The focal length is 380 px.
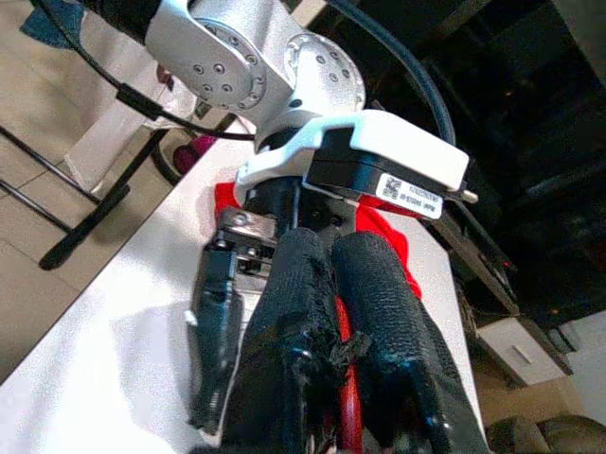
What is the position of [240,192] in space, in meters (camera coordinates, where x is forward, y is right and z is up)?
(0.211, -0.034, 0.016)

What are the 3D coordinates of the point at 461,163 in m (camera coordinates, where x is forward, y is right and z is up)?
(0.128, 0.054, 0.020)

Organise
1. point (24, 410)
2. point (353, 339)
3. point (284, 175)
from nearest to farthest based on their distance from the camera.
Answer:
point (353, 339)
point (284, 175)
point (24, 410)

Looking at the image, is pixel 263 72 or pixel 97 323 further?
pixel 97 323

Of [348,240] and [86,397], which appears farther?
[86,397]

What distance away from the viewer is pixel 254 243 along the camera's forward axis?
0.172m

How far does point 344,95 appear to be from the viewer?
0.222 meters

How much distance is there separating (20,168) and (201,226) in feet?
2.846

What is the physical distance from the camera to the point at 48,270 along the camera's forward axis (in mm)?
953

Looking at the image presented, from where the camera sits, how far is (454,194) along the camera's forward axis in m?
0.132

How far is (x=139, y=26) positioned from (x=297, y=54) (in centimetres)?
8.7

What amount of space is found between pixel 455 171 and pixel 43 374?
0.287 m

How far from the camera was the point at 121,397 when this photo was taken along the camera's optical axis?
0.942 feet

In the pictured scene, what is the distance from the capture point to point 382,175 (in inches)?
4.71

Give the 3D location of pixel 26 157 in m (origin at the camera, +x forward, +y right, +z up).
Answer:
(1.051, -0.750, 0.175)

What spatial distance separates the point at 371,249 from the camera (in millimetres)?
79

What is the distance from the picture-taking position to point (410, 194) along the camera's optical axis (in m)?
0.125

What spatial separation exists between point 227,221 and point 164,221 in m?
0.268

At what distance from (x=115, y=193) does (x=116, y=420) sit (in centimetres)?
85.9

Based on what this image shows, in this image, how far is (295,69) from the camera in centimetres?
21.2

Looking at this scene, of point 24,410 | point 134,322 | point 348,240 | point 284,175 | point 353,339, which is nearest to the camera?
point 353,339

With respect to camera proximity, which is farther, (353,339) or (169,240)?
(169,240)

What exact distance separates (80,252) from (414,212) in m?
1.109
